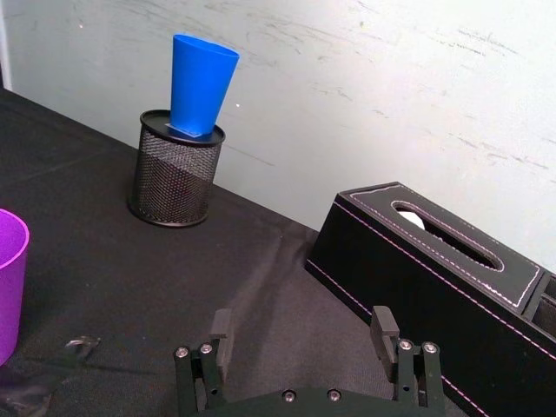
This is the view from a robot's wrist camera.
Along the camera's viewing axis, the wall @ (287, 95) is 65 centimetres out.
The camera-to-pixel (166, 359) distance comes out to 23 centimetres.
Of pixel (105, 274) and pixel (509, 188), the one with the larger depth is pixel (509, 188).
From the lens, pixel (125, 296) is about 26 centimetres away.
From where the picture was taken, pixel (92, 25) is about 74 centimetres away.
